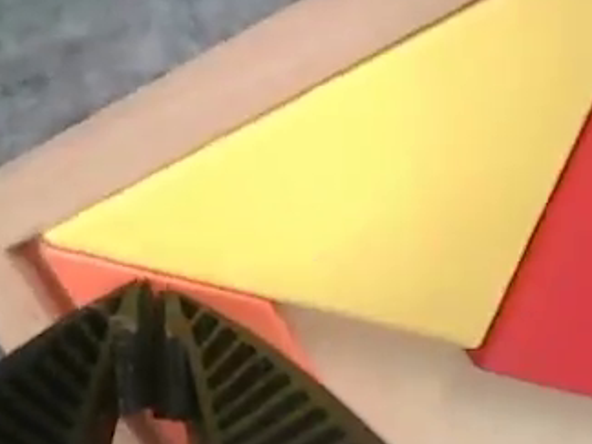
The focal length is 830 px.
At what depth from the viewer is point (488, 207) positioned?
0.13m

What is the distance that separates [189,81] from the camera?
110 millimetres

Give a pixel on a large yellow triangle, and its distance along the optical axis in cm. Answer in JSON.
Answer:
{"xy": [399, 174], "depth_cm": 12.3}

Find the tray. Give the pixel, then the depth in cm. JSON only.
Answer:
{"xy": [342, 15], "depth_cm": 11.1}

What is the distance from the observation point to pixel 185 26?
115mm

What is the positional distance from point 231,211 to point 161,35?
2.7 cm

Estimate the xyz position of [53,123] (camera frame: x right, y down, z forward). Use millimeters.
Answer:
(-35, -14, 116)

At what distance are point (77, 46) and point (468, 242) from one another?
0.211 ft

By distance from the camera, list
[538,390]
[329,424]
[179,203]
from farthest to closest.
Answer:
[538,390] > [179,203] > [329,424]

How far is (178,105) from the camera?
0.365 feet

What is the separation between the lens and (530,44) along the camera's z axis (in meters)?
0.12

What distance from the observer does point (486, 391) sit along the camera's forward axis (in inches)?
5.96

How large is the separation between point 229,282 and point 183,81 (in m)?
0.03

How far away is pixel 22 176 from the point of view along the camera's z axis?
11.1 centimetres

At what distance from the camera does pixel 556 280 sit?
13.4 centimetres

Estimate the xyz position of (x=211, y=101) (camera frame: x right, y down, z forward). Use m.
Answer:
(-0.011, -0.016, 0.112)

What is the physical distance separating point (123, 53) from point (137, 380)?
1.78 inches

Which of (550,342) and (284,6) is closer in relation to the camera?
(284,6)

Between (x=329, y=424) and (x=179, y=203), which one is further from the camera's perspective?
(x=179, y=203)
